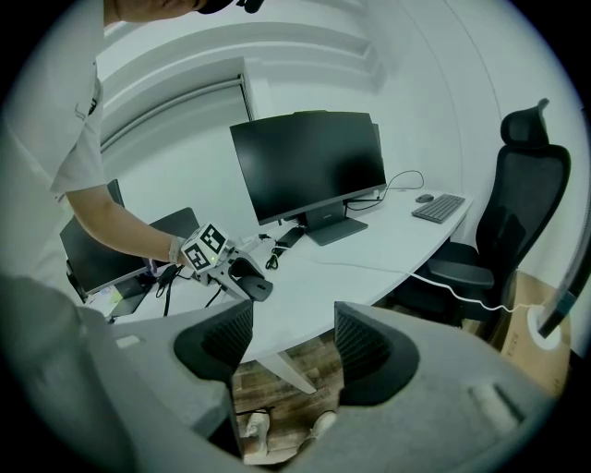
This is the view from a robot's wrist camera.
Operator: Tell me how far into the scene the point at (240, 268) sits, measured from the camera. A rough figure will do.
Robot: 35 centimetres
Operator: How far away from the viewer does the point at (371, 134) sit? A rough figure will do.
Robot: 45 centimetres
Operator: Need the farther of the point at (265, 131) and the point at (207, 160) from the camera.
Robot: The point at (207, 160)
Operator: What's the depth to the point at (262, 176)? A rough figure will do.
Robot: 39 centimetres
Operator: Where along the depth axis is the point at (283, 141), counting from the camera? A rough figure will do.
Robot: 38 centimetres
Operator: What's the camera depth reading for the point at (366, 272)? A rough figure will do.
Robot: 30 centimetres
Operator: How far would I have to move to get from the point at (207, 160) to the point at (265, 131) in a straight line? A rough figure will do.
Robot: 62 centimetres
